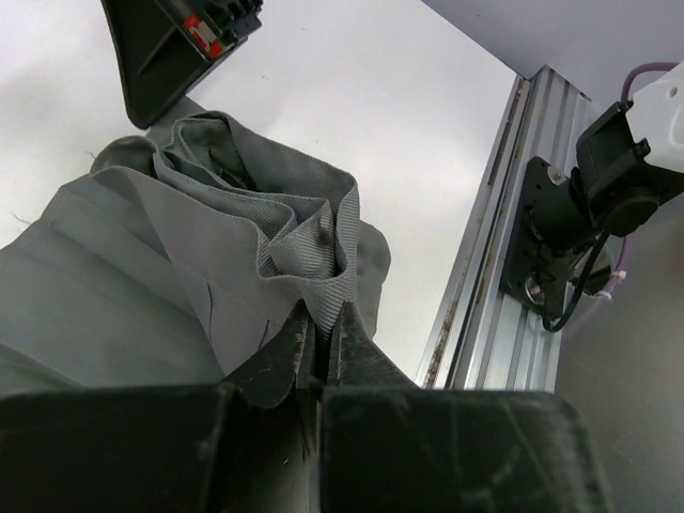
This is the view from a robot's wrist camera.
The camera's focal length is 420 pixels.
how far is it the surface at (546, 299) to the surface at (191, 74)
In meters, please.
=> 0.351m
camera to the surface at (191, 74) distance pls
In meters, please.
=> 0.226m
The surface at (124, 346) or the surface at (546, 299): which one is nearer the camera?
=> The surface at (124, 346)
